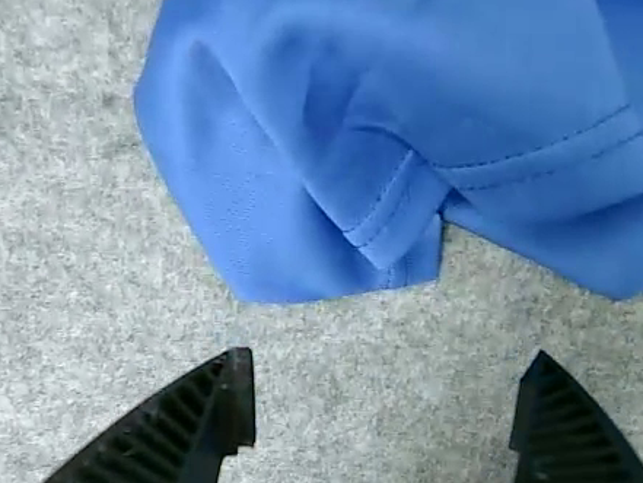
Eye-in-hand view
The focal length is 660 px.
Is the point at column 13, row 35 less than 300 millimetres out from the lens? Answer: yep
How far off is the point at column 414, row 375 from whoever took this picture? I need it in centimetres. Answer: 23.5 centimetres
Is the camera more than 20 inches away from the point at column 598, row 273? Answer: nope
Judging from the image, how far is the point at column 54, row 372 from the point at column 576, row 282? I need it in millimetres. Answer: 178 millimetres
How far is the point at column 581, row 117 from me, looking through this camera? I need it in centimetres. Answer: 15.4 centimetres
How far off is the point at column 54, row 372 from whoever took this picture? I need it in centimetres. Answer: 22.5 centimetres
